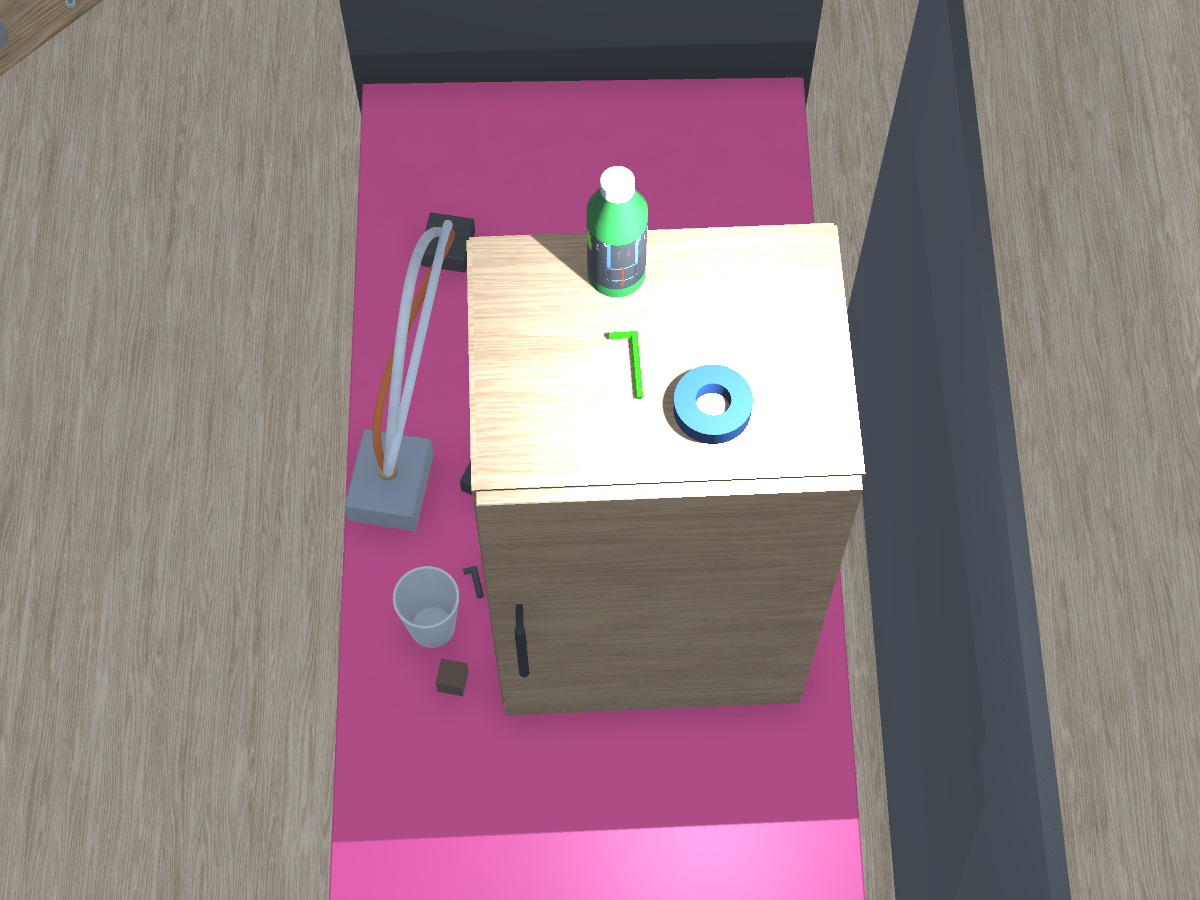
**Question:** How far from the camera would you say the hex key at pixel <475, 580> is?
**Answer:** 2.35m

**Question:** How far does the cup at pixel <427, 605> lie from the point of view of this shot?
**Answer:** 2.33m

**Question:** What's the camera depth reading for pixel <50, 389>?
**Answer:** 3.24m

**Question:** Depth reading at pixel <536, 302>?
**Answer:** 1.82m

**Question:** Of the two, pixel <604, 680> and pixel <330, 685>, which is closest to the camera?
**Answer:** Pixel <604, 680>

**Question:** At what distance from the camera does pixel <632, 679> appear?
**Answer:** 2.18m

